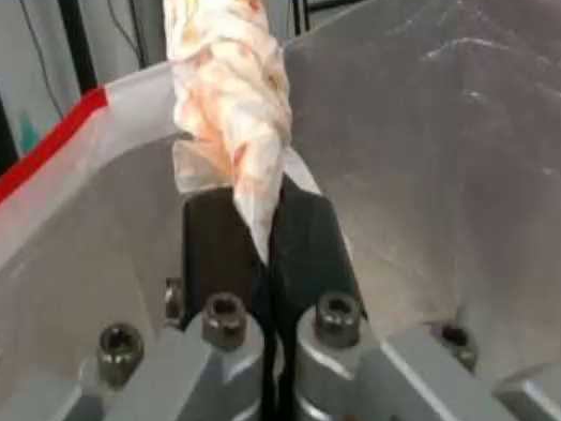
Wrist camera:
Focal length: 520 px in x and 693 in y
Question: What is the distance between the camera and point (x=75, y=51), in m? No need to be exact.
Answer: About 1.30 meters

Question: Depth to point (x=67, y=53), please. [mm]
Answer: About 1359 millimeters

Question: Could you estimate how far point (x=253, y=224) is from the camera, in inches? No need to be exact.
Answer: About 5 inches

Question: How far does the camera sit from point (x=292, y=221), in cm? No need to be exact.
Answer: About 12 centimeters

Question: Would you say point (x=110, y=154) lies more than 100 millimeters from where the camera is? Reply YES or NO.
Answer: YES

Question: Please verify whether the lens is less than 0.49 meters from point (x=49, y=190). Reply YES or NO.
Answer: YES

